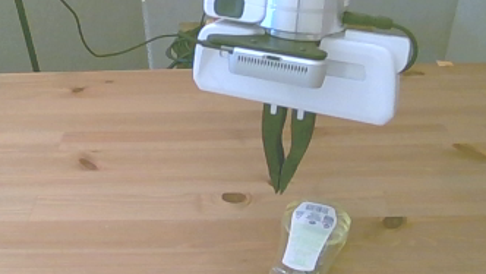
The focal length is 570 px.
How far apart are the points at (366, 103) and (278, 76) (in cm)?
8.5
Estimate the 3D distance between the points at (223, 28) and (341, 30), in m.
0.110
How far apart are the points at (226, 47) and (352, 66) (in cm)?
12.3
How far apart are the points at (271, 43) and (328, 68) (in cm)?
5.7
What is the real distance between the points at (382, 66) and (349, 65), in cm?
3.0
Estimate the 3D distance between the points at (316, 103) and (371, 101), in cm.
5.0
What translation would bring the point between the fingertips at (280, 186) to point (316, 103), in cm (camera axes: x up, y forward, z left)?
8.7, -6.5, -2.6
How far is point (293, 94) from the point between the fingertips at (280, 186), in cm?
11.1
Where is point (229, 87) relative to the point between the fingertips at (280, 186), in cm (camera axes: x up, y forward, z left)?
10.3, -3.1, 5.5
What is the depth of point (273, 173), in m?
0.589
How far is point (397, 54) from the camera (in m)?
0.507
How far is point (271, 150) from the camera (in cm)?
58.1
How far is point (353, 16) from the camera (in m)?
0.512
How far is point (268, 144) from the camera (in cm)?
58.1
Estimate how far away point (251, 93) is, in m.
0.564
